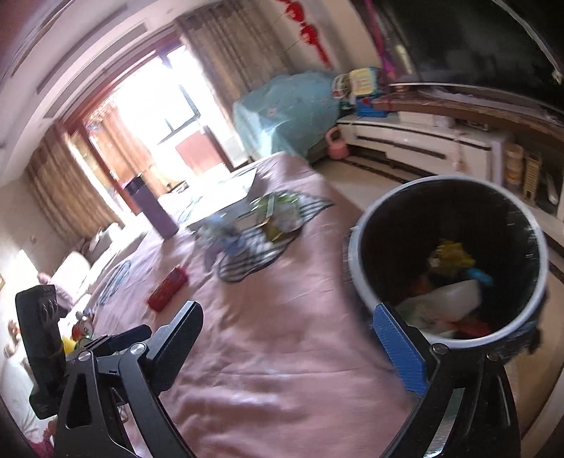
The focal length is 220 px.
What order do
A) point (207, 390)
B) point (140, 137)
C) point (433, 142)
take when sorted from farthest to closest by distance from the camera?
point (140, 137), point (433, 142), point (207, 390)

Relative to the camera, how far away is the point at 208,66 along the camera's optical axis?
5.461 ft

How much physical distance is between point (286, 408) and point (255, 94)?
230.9 cm

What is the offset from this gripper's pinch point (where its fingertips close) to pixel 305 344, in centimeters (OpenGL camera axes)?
(1.6, -5.4, -4.6)

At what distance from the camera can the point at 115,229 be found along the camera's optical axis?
1967 millimetres

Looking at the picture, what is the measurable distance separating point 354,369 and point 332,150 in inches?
66.63

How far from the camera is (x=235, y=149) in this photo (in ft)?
7.947

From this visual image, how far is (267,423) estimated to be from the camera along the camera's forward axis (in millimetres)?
130

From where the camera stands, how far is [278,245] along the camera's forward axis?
297 millimetres

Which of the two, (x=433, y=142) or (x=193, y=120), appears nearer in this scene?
(x=433, y=142)

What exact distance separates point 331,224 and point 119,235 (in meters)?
2.428

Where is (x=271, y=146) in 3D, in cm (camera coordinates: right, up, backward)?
(-11.1, 73.4, -155.6)

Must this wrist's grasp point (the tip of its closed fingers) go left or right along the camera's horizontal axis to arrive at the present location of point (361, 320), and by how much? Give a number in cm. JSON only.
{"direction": "right", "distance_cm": 6.1}

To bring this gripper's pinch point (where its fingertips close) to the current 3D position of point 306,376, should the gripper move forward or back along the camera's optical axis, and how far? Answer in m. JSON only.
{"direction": "forward", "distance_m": 0.021}

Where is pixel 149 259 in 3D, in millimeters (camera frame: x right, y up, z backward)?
(-377, -48, -512)

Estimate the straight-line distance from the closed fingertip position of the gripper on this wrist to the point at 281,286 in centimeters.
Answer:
11.1

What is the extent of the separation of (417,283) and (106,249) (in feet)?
8.846

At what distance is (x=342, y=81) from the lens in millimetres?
1220

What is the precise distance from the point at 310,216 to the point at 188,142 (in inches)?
144.99

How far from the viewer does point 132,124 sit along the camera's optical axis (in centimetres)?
258.2

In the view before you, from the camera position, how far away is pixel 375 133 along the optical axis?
45.03 inches

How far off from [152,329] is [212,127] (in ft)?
8.307

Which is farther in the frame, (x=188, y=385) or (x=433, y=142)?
(x=433, y=142)

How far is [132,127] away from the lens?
261.9 centimetres

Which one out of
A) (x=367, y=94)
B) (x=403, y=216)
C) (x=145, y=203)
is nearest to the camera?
(x=403, y=216)

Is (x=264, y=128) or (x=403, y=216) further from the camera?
(x=264, y=128)

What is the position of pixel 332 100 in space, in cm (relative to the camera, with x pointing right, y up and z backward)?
(35.3, 107.4, -137.1)
